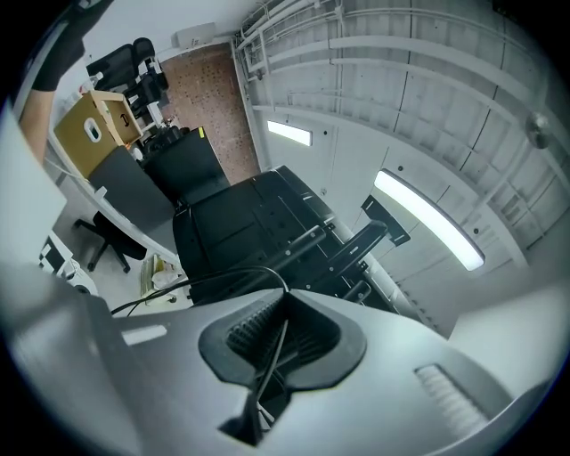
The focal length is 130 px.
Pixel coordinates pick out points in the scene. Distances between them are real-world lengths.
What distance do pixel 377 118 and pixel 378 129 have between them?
0.625 feet

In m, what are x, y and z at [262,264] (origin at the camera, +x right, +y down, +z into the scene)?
(-0.069, 0.106, 0.360)

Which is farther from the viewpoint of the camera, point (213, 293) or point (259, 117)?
point (259, 117)

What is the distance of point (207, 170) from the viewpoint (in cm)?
65.8

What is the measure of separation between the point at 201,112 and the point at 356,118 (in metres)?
2.917

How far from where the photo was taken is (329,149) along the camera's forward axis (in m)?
1.784

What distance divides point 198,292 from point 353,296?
48.4cm

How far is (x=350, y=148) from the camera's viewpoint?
1.485m

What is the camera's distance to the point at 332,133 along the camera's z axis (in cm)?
156.5

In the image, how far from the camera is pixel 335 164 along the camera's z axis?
1844 millimetres

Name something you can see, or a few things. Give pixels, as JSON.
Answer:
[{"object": "cable", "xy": [189, 282]}]

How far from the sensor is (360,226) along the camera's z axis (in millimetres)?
2066

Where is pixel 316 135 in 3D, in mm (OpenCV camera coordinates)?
(449, -1382, 1819)

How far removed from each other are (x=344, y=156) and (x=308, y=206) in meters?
1.493

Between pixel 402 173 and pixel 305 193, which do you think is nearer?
pixel 305 193

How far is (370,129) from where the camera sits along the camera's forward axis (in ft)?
3.271

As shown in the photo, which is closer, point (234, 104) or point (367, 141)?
point (367, 141)

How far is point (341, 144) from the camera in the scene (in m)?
1.563
